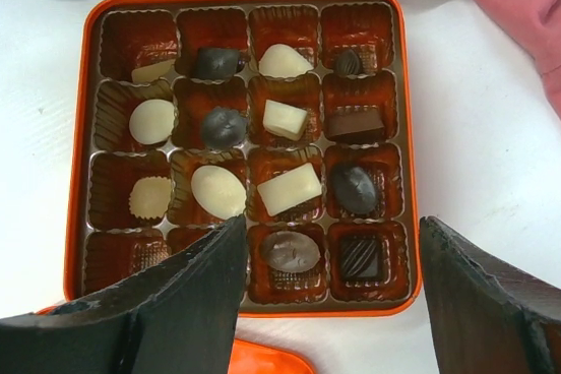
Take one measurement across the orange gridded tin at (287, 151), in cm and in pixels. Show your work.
True span ≈ 18.1 cm
Edge pixels: (74, 153), (411, 150)
Span in the image = √((411 − 74)² + (153 − 150)²) = 337 px
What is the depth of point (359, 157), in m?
0.267
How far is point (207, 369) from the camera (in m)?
0.103
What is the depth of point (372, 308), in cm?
22.4
